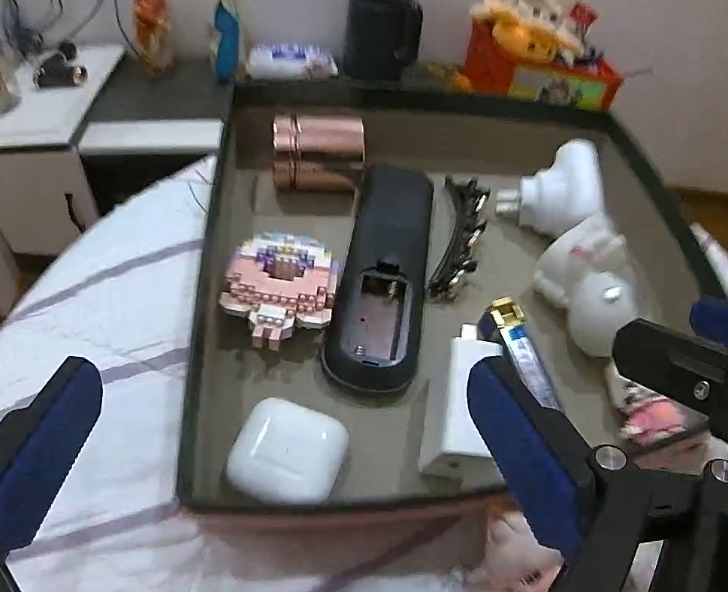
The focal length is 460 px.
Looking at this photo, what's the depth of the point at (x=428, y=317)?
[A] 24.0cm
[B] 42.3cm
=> A
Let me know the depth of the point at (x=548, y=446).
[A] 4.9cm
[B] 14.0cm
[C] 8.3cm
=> C
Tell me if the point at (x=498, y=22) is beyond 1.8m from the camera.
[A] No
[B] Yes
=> A
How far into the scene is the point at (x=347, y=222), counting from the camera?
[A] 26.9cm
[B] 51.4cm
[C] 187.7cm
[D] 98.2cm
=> A
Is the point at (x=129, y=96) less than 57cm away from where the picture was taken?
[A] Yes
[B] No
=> B
